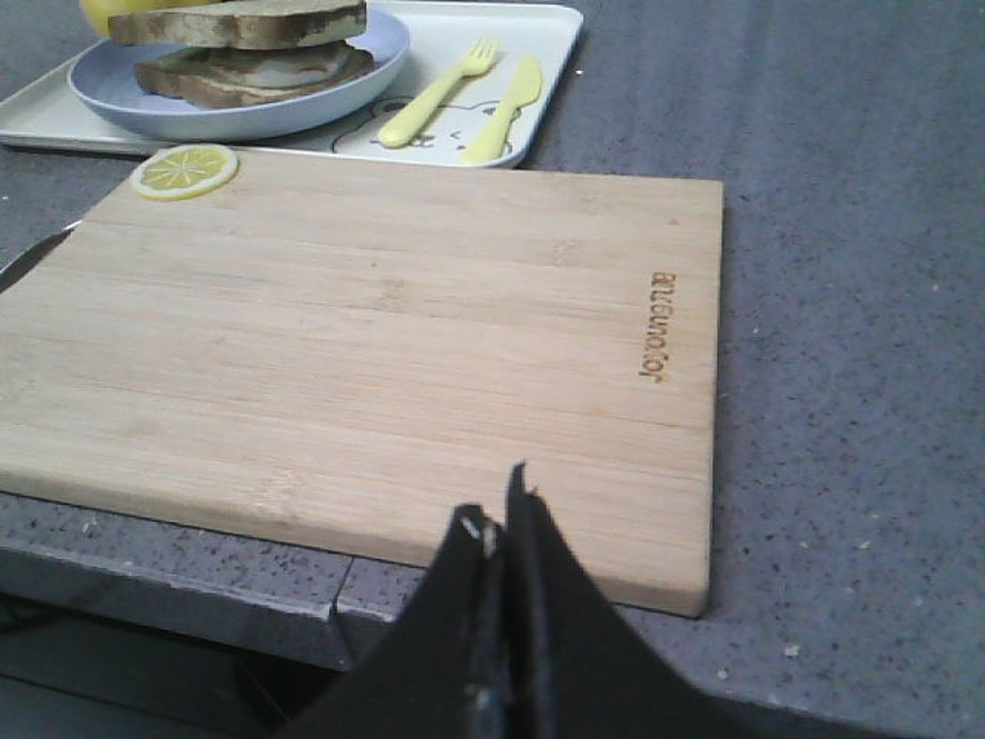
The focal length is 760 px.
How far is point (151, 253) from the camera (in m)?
0.376
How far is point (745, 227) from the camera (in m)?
0.392
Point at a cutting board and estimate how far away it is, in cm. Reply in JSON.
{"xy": [319, 353], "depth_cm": 31.3}
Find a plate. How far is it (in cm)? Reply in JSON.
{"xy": [100, 76], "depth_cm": 52.7}
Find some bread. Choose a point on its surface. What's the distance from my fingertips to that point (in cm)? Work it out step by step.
Where the fingertips would meet: pixel (506, 559), depth ≈ 11.7 cm
Bread: pixel (240, 23), depth ≈ 44.7 cm
Ahead = object depth − fingertip depth = 44.7 − 11.7 = 33.0 cm
Right of the fingertips ≈ -14.7 cm
Down from the fingertips ≈ -22.4 cm
Straight-line distance = √(ahead² + right² + down²) = √(33.0² + (-14.7)² + (-22.4)²) = 42.5 cm
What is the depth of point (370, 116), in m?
0.510
